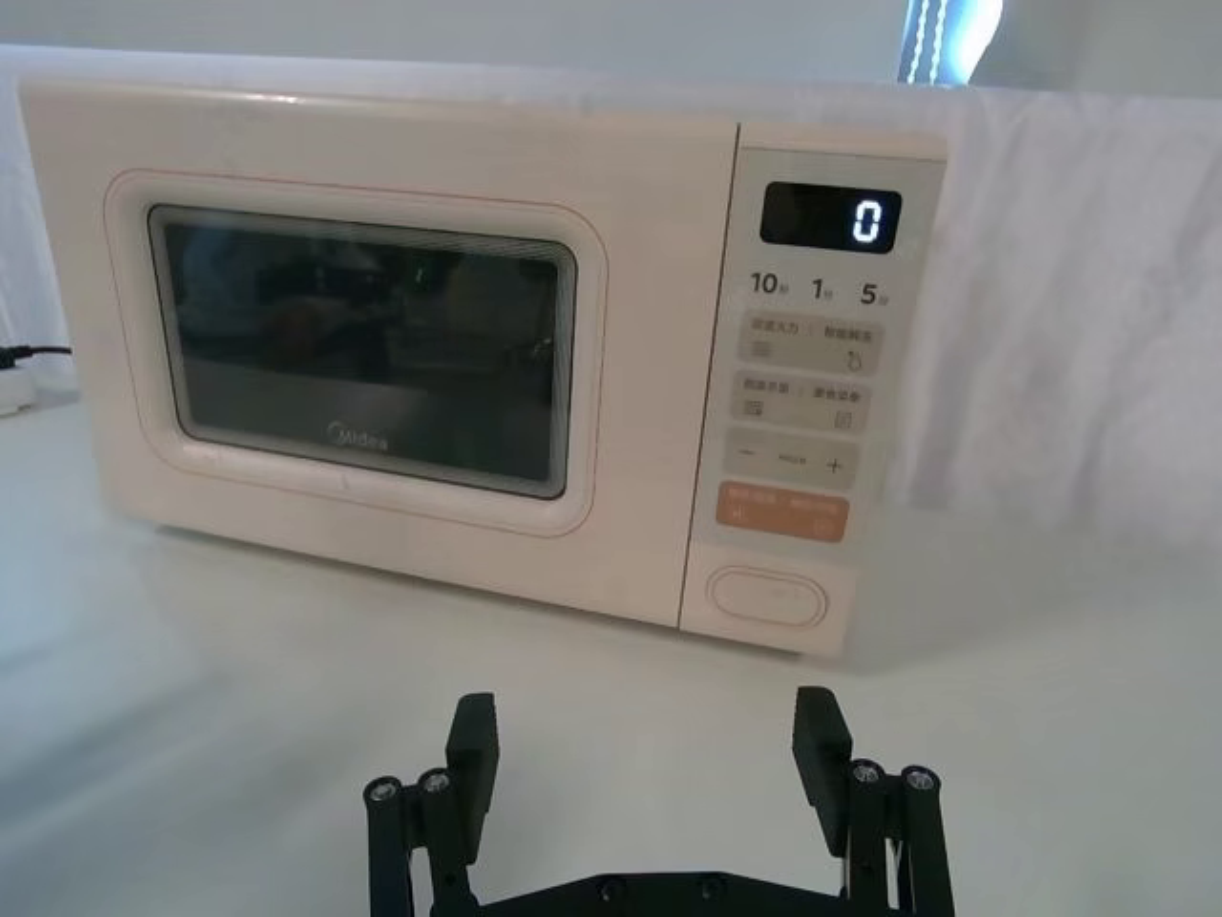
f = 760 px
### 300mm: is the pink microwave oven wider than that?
no

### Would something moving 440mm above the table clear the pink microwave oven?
yes

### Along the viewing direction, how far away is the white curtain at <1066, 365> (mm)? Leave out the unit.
586

